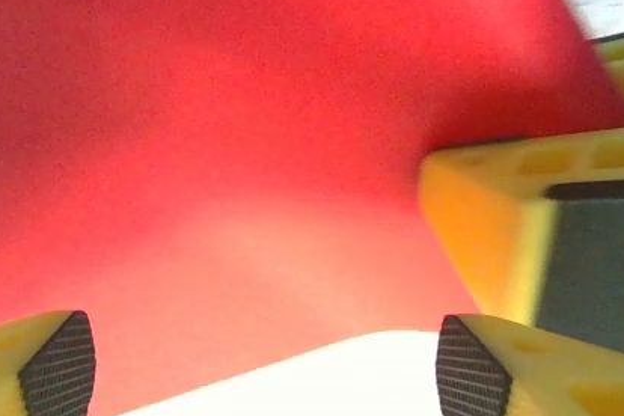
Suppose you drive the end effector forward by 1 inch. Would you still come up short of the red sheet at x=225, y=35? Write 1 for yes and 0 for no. 1
